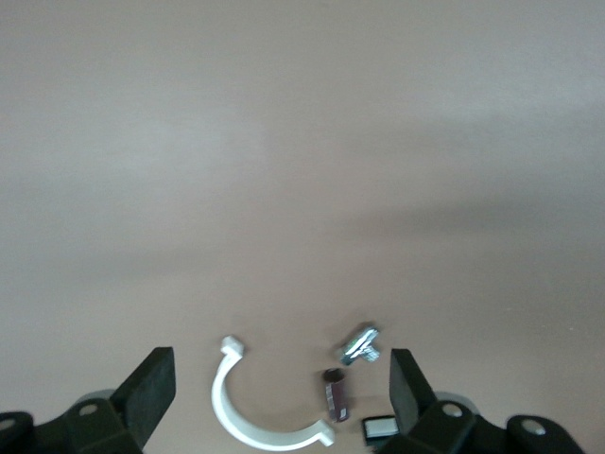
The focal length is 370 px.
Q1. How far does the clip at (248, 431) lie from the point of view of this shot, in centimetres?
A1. about 49.4 cm

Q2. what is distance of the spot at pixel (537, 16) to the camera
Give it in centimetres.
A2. about 37.6 cm

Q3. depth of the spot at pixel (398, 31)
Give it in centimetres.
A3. about 38.3 cm

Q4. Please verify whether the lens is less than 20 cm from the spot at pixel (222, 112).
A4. no

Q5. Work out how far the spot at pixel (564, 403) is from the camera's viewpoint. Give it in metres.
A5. about 0.484 m

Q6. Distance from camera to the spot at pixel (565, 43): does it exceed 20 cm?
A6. yes

